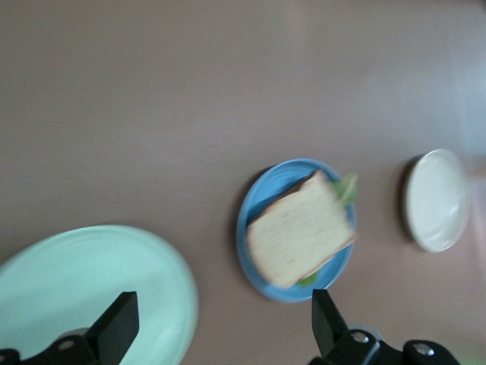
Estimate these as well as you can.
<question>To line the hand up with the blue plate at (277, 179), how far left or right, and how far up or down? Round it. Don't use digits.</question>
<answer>Six centimetres right, five centimetres up</answer>
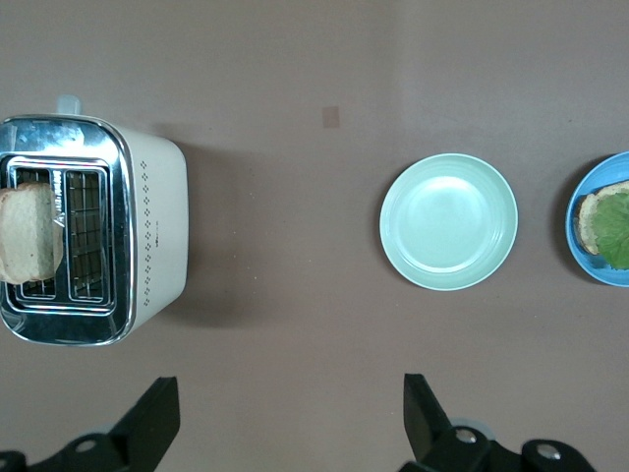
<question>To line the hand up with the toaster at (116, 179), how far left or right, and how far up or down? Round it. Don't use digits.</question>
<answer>Twenty centimetres left, ten centimetres up</answer>
